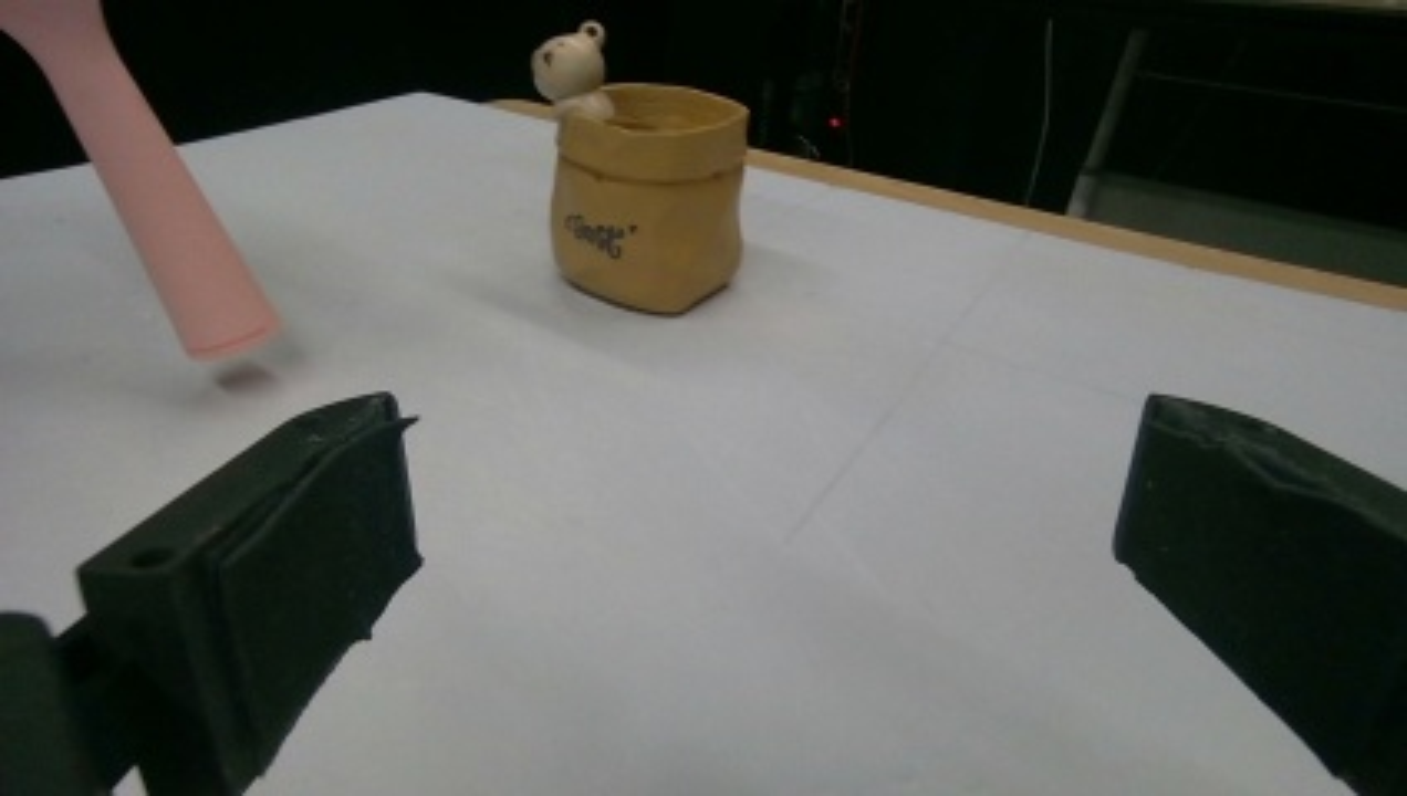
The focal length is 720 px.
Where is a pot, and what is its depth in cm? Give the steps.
Position in the image: (648, 200)
Opposite edges: (555, 169), (741, 169)
Size in the image = 741 - 555 = 186 px
Actual size ≈ 7.5 cm
Distance = focal length × actual size / size in the image = 720 × 7.5 / 186 = 29.0 cm
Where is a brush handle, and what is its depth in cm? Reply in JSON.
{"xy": [150, 184], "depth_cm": 22.7}
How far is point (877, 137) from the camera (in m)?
1.849
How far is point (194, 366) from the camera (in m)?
0.264
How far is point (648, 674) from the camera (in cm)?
16.5
